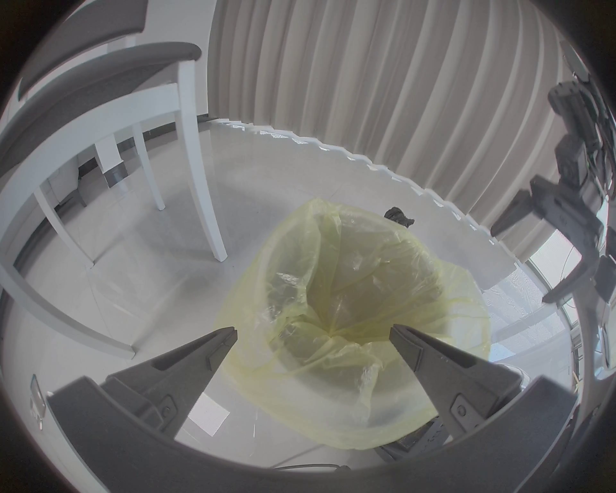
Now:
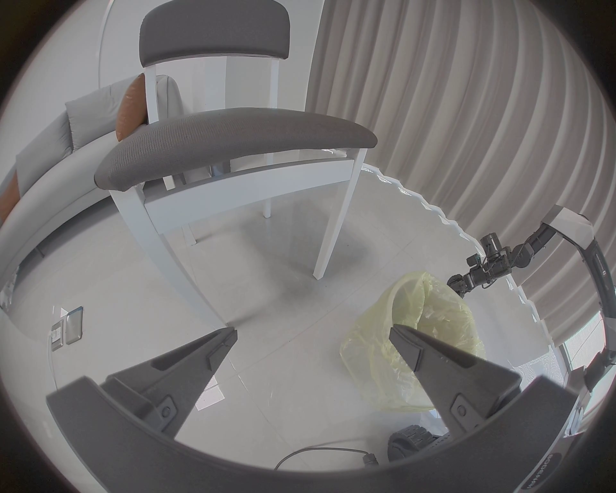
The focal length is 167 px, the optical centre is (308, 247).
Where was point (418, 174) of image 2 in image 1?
[334, 127]
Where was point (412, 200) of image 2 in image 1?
[335, 155]
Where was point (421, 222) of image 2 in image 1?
[345, 172]
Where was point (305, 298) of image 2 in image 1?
[209, 289]
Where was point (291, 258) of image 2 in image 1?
[189, 246]
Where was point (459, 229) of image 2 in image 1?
[390, 173]
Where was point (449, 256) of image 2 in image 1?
[383, 199]
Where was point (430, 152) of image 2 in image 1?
[342, 101]
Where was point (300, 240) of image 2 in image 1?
[199, 222]
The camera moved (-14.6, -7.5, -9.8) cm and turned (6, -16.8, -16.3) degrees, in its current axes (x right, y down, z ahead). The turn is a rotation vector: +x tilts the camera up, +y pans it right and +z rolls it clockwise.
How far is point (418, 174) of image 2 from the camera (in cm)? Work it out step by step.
In image 1: (334, 127)
Lens distortion: too large to triangulate
Depth by eye ~ 111.0 cm
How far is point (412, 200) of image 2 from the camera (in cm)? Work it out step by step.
In image 1: (335, 155)
Lens distortion: too large to triangulate
Depth by eye ~ 115.7 cm
